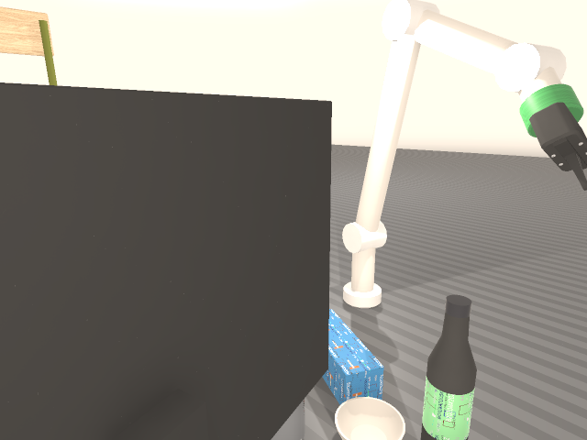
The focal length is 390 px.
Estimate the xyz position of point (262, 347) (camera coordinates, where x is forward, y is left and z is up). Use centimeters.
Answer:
(35.2, 2.8, -11.6)

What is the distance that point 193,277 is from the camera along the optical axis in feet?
0.867

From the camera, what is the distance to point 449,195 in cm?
223.3

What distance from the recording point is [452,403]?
19.41 inches

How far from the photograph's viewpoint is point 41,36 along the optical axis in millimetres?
1501

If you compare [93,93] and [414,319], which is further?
[414,319]

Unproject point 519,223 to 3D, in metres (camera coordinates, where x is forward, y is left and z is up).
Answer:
(1.662, -0.967, -0.014)

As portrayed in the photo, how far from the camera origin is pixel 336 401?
2.101 feet

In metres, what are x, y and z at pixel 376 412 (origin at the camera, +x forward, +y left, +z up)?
(0.594, -0.127, -0.294)

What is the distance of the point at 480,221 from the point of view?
1697mm

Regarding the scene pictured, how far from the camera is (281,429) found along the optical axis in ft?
1.745

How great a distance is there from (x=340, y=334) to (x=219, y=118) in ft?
1.773

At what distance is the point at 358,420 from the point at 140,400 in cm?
44.6

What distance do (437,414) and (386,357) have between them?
24.8 cm

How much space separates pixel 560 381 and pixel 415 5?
71.3cm

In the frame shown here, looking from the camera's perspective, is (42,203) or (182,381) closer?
(42,203)

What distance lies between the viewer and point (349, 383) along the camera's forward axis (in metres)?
0.604

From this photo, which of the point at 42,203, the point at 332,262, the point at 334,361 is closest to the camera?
the point at 42,203

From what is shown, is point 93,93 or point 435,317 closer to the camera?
point 93,93

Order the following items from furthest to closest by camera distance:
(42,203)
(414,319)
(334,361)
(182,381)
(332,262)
(332,262), (414,319), (334,361), (182,381), (42,203)

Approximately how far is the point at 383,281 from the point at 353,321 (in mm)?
245

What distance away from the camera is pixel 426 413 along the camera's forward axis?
1.720 ft

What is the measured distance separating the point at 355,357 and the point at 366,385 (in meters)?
0.046
